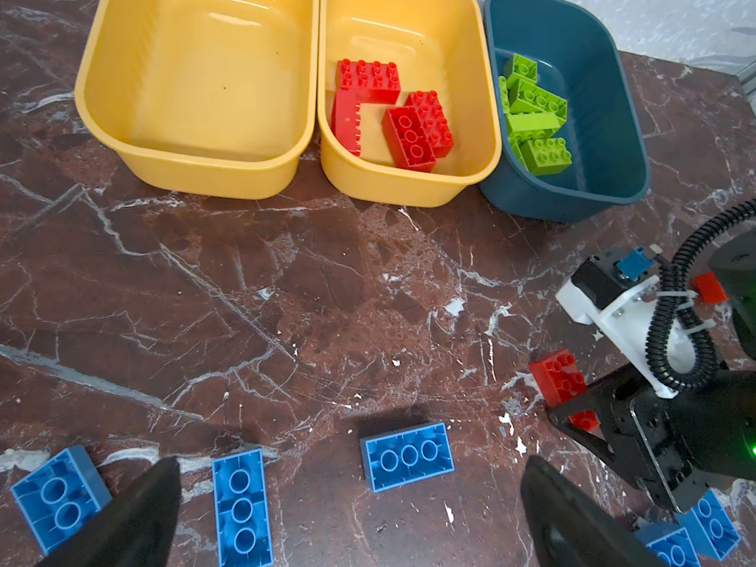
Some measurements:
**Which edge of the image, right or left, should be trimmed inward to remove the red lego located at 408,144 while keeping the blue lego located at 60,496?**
right

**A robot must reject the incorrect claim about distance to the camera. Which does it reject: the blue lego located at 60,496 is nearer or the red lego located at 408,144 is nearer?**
the red lego is nearer

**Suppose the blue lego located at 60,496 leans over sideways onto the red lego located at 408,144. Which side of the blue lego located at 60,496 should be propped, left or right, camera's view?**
right

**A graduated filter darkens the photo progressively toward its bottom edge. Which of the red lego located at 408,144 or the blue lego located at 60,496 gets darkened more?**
the blue lego

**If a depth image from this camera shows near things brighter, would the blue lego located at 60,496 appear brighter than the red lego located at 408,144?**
yes

